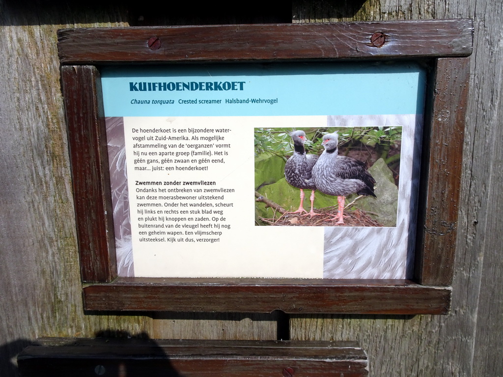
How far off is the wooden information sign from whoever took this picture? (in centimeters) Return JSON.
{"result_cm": 50.2}
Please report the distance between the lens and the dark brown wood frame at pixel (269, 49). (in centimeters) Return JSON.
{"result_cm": 47.3}
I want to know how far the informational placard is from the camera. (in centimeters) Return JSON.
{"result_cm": 51.1}
